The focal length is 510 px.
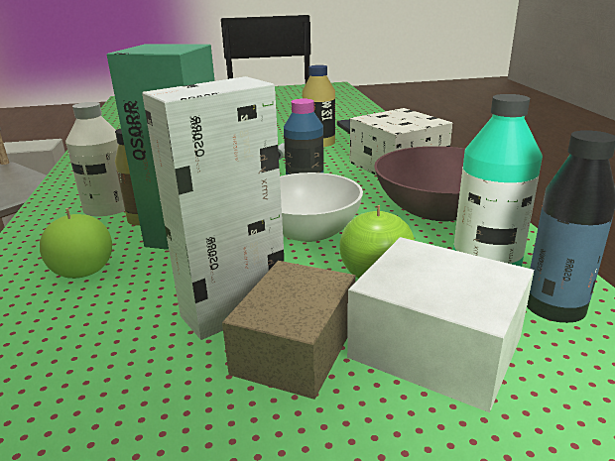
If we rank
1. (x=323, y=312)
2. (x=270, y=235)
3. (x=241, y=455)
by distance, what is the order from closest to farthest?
(x=241, y=455) < (x=323, y=312) < (x=270, y=235)

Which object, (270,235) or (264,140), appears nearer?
(264,140)

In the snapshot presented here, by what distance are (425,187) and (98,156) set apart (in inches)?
15.86

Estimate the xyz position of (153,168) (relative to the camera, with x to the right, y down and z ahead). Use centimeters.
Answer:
(-15.3, -6.2, 50.7)

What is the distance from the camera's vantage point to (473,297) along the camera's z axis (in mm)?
345

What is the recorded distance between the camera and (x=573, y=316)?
41.6cm

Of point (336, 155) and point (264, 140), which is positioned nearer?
point (264, 140)

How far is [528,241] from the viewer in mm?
543

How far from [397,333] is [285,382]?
0.277 feet

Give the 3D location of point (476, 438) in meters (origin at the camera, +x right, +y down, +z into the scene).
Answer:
(0.105, 0.130, 0.318)

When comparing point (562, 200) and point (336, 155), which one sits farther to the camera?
point (336, 155)

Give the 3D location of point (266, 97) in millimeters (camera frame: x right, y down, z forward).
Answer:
(-30, -96, 367)

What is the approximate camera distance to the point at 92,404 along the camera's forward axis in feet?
1.155

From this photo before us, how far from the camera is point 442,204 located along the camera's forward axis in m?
0.541

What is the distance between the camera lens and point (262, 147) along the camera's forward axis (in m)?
0.380

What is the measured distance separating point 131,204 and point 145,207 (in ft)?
0.234

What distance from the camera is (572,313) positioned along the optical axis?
41.4 centimetres

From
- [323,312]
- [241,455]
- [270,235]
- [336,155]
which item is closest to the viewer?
[241,455]

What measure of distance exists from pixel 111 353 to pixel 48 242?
13.9 centimetres

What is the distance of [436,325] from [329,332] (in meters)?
0.074

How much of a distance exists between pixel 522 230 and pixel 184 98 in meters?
0.317

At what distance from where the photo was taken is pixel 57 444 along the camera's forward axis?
0.323m

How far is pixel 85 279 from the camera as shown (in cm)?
50.0
